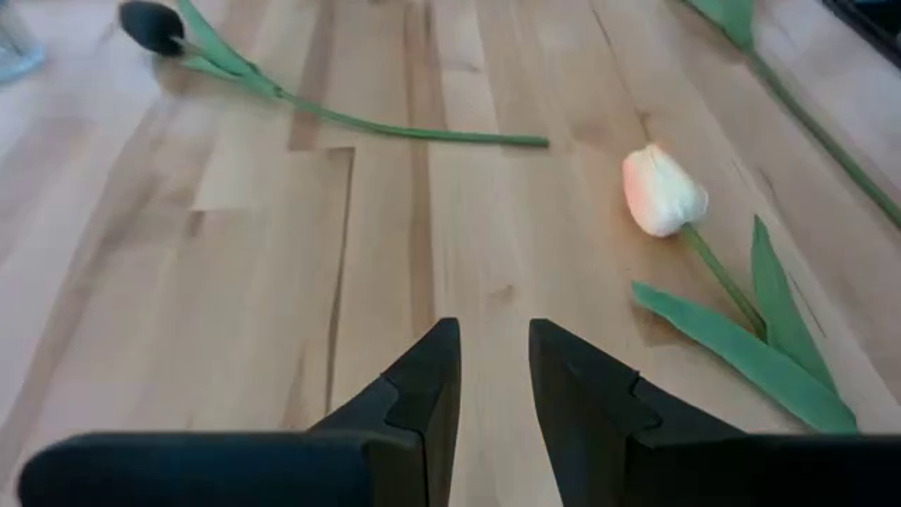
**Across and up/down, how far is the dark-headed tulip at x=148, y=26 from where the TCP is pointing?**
Left 231 millimetres and up 101 millimetres

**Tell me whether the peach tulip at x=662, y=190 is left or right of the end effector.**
Right

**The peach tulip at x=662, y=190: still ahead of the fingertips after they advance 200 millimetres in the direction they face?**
Nope

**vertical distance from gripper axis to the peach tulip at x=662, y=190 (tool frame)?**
Up 13 millimetres

